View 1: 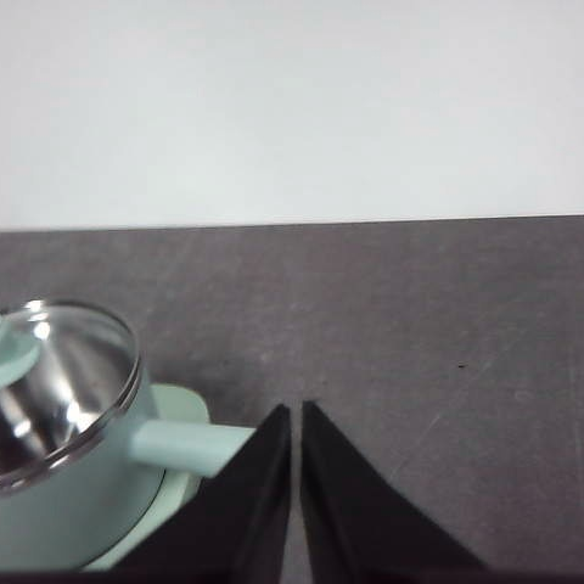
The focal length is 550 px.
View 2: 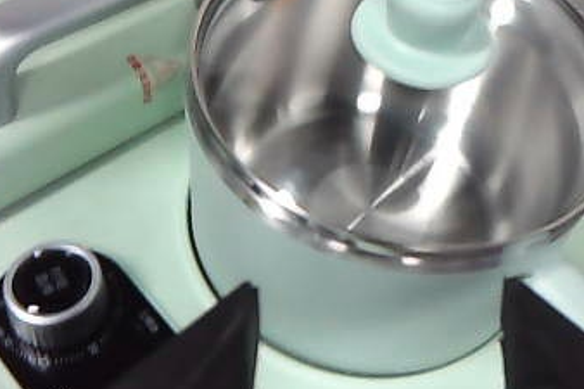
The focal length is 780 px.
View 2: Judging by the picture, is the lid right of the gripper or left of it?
right
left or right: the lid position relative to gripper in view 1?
left
